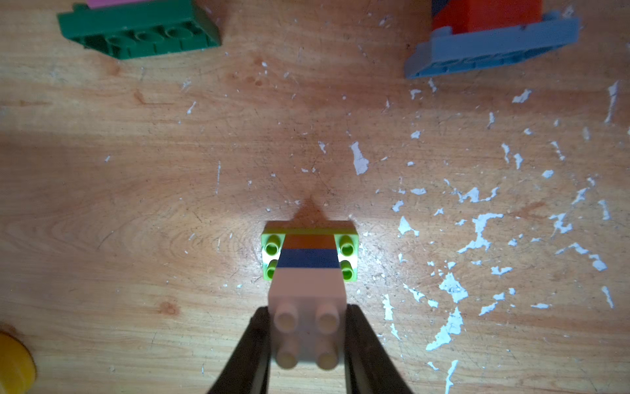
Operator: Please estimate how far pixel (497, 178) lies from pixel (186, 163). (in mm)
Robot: 202 millimetres
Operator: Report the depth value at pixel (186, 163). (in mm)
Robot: 146 millimetres
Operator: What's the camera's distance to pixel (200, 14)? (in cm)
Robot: 11.0 centimetres
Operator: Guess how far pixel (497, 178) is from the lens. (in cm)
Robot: 14.1 centimetres
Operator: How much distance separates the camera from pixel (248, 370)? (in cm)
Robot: 6.4 centimetres
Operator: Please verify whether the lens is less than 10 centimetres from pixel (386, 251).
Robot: no
